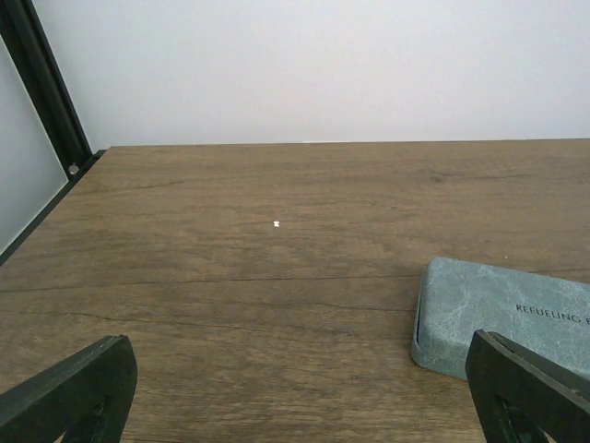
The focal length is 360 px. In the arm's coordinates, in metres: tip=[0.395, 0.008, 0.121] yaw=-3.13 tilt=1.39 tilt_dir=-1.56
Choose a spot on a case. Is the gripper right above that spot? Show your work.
Case: pixel (541, 311)
Where the gripper would land: below the image
Error right in the image ≈ 0.133 m
Error up in the image ≈ 0.074 m
Image right, in the arm's axes = (cos(yaw), sin(yaw)) = (cos(-3.13), sin(-3.13)) = (-1.000, -0.012)
Image up, in the arm's axes = (-sin(yaw), cos(yaw)) = (0.012, -1.000)
Move = error right × image right + error up × image up = 0.133 × (-1.000, -0.012) + 0.074 × (0.012, -1.000) = (-0.132, -0.076) m
New position = tip + move = (0.395, 0.008) + (-0.132, -0.076) = (0.263, -0.068) m
Length of the move = √((-0.132)² + (-0.076)²) = 0.152 m
Lined up (within 0.02 m)? 0.152 ≥ 0.02, so no
